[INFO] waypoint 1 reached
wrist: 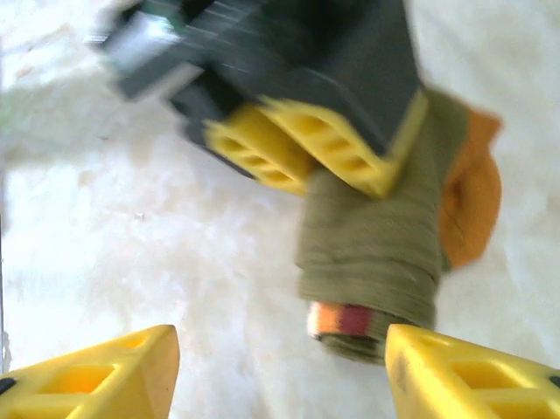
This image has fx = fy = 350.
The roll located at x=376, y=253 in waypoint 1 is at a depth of 0.119 meters.
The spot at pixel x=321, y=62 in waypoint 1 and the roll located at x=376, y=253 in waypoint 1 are 0.067 meters apart.
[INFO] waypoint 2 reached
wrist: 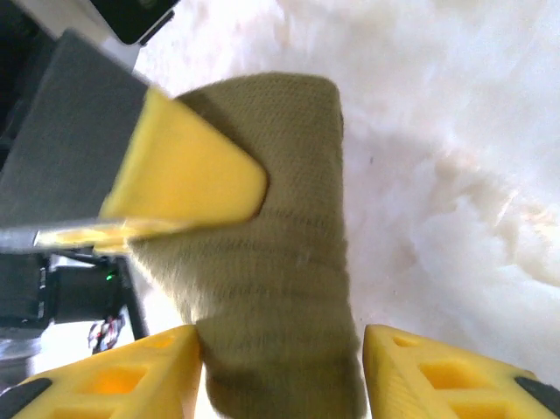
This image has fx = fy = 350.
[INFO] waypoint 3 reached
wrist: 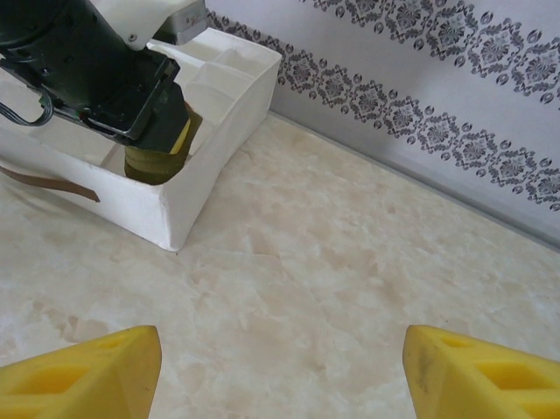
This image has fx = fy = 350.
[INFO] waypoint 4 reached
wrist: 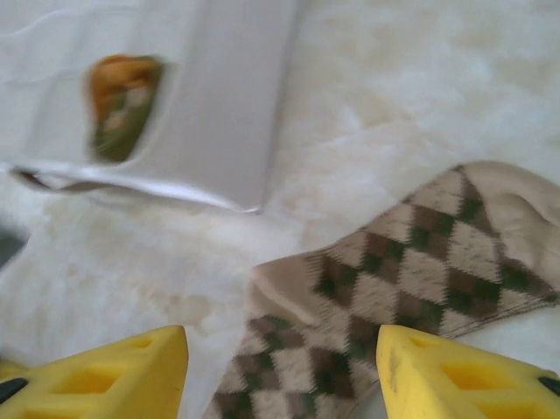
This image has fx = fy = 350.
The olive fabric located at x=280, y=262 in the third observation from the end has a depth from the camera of 0.088 meters.
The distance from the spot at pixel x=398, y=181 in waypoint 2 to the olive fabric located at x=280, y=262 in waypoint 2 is 0.088 meters.
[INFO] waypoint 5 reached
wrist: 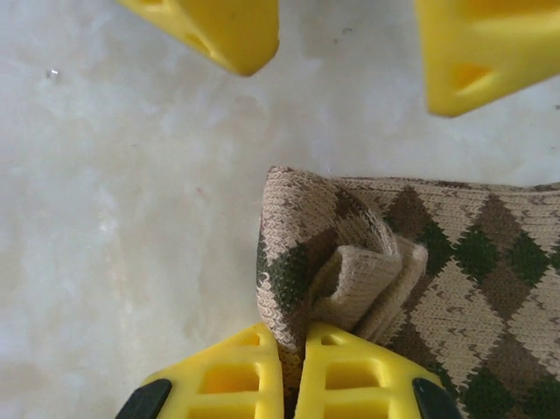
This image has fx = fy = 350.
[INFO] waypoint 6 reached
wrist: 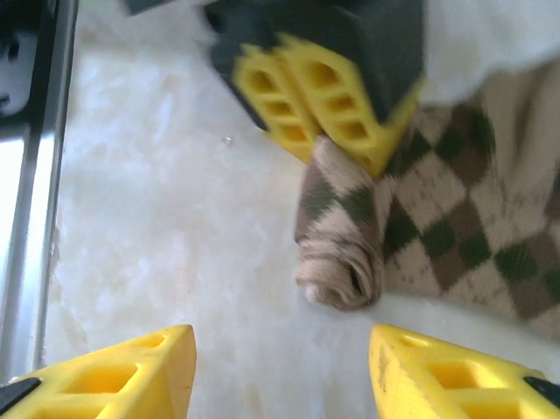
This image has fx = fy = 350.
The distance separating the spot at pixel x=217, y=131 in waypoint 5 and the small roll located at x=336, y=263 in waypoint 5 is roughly 0.062 meters.
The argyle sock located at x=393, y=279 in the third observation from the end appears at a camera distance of 0.202 meters.
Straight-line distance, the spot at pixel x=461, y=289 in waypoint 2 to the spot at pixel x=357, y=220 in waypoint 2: 0.055 meters.
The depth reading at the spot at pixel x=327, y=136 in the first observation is 0.099 meters.
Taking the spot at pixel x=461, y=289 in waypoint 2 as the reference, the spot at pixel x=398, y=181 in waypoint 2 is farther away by 0.025 meters.
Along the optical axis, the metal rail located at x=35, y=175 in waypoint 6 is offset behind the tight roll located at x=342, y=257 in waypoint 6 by 0.059 meters.
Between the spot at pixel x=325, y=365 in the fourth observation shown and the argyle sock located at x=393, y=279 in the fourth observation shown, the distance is 0.064 meters.
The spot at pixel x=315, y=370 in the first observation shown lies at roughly 0.149 meters from the camera.
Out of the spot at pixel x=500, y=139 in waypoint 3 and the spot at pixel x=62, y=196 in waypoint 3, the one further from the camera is the spot at pixel x=500, y=139 in waypoint 3.
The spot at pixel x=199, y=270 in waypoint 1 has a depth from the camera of 0.175 meters.
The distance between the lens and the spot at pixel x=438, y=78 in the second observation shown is 0.146 meters.
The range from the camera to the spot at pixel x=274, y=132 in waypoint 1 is 0.125 meters.
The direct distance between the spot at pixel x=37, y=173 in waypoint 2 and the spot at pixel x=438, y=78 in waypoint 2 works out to 0.149 meters.
